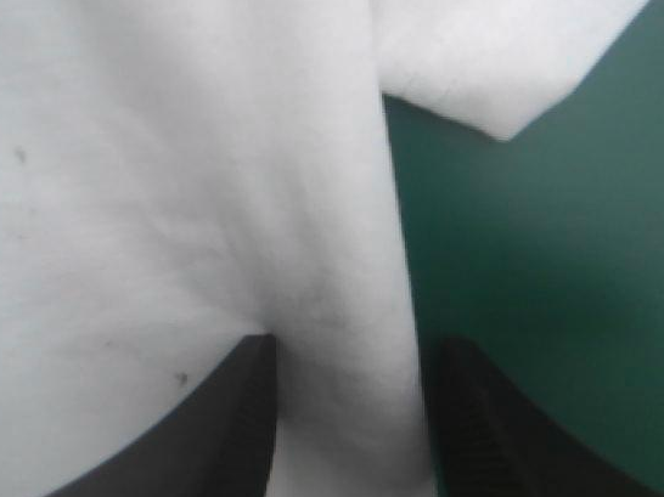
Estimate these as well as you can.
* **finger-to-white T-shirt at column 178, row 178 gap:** 54 millimeters
